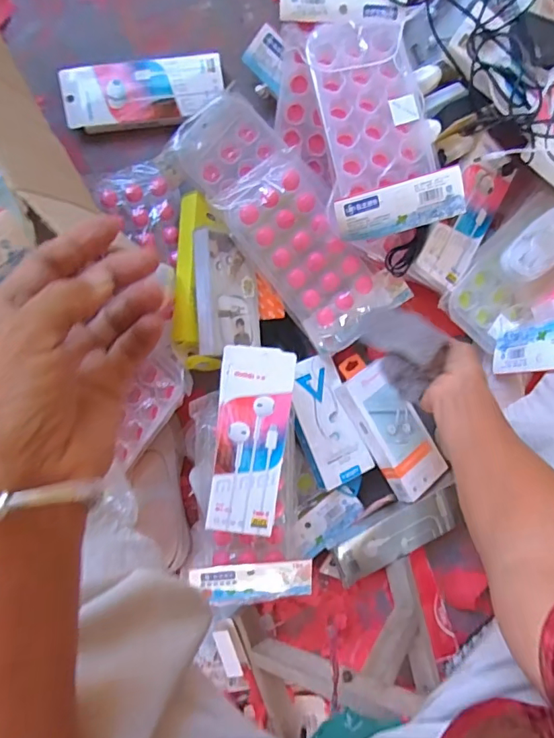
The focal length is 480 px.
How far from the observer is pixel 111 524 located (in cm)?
46.2

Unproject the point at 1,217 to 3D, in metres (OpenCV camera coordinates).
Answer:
(-0.219, -0.120, 0.380)

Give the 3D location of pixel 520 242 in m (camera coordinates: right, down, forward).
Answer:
(0.301, -0.157, 0.592)

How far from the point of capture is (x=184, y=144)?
23.24 inches

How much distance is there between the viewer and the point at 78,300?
0.654 feet

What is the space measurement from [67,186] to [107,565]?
35.0cm

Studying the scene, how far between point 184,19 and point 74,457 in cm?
69.4

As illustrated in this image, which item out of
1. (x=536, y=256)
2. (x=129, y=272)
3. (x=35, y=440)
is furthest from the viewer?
(x=536, y=256)

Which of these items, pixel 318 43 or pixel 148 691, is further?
pixel 318 43

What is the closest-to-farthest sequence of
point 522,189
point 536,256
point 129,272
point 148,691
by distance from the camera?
point 129,272
point 148,691
point 536,256
point 522,189

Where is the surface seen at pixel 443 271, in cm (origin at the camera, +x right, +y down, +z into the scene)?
(21.3, -12.4, 61.1)

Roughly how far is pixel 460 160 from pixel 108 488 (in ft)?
1.882

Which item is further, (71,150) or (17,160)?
(71,150)

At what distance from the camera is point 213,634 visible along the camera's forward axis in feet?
2.166

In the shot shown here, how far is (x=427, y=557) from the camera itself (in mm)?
695

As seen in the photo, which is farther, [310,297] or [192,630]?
[310,297]

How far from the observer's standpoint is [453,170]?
538mm

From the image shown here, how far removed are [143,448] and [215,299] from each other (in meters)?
0.207

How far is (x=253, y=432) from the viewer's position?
0.550 meters

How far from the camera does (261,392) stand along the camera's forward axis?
0.549 m

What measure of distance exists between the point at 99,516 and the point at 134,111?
51.9cm

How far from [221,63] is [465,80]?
0.316 meters

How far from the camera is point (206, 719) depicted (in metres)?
0.322
